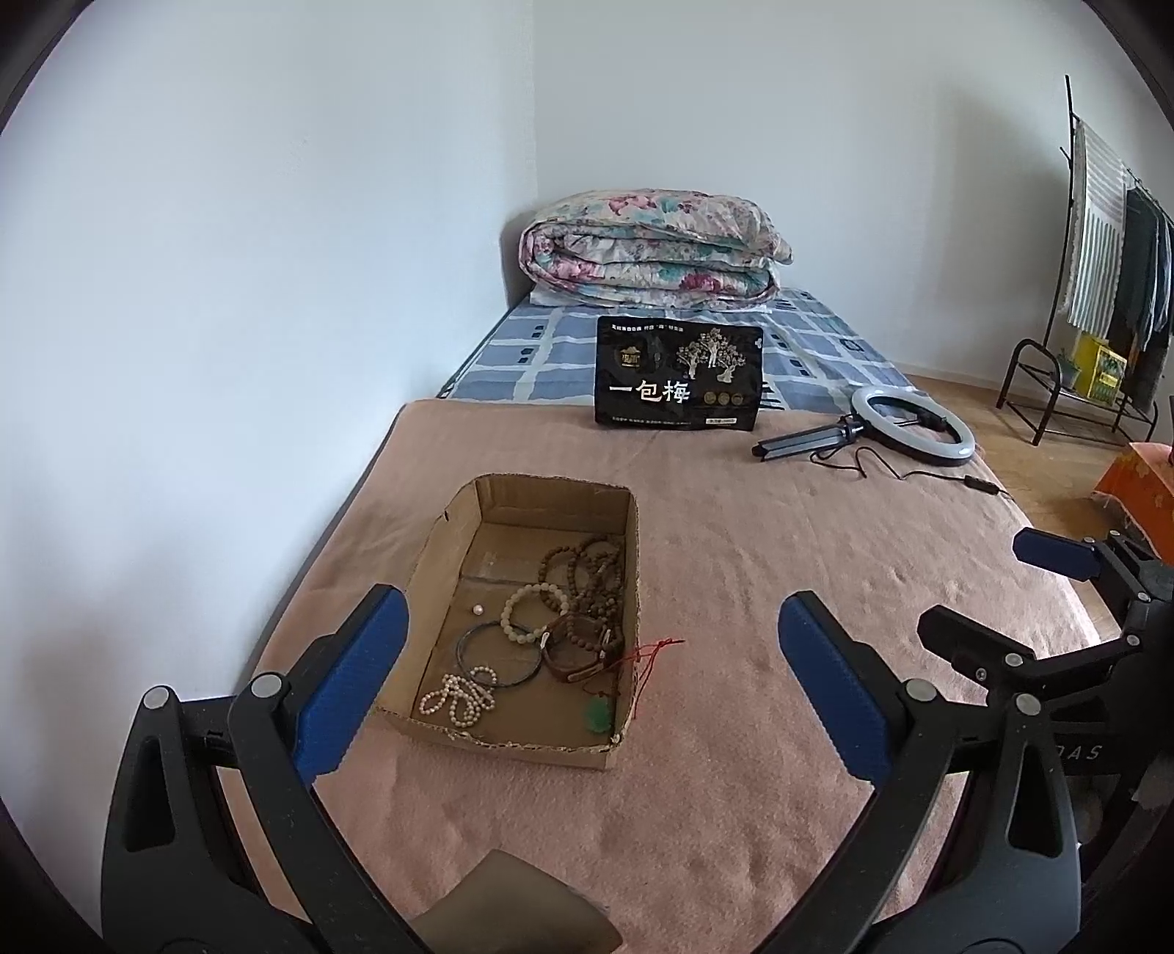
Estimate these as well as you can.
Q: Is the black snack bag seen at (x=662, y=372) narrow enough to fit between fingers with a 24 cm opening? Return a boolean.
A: True
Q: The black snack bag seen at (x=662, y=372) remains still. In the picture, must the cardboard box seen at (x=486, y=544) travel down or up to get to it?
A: Up
